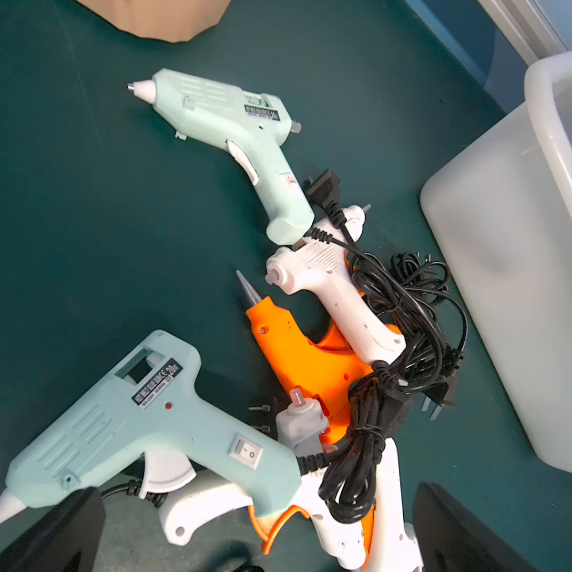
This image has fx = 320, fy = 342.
Which way is the solid orange glue gun at [322, 368], left or right of the gripper jaws? right
How far off are the gripper fingertips from the white glue gun at [310, 267]? 14.7 centimetres
In the approach direction, what's the distance between the fingertips and the solid orange glue gun at [322, 368]? 11.1 centimetres
